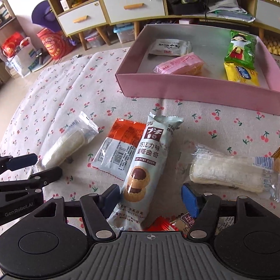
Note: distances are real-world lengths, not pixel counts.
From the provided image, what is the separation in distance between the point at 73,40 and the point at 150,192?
138.5 cm

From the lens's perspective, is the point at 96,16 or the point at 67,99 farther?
the point at 96,16

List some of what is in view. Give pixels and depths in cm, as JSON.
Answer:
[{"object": "pink box", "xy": [194, 90], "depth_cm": 19.5}, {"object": "long white cookie packet", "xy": [142, 163], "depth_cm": 14.7}, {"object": "orange-and-grey packet", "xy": [119, 151], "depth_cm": 18.5}]

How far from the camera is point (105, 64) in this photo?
310 mm

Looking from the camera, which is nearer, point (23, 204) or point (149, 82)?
point (23, 204)

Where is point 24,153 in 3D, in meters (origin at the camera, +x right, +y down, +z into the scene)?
(-0.218, 0.022, 0.246)

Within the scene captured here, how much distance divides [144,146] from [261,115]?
17.7 cm

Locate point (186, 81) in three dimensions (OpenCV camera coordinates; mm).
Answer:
(56, -74, 185)

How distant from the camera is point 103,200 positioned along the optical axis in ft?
0.314

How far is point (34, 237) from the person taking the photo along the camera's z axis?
0.046 m

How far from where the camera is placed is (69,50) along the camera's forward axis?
117.8 cm

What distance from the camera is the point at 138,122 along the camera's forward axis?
20.5 centimetres

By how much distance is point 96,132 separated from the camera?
20.8cm

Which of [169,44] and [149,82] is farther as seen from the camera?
[169,44]

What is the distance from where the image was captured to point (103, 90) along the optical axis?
267 mm

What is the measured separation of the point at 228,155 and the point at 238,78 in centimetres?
12.2

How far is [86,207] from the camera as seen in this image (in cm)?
7.7

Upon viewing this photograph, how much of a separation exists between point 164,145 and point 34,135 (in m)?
0.252
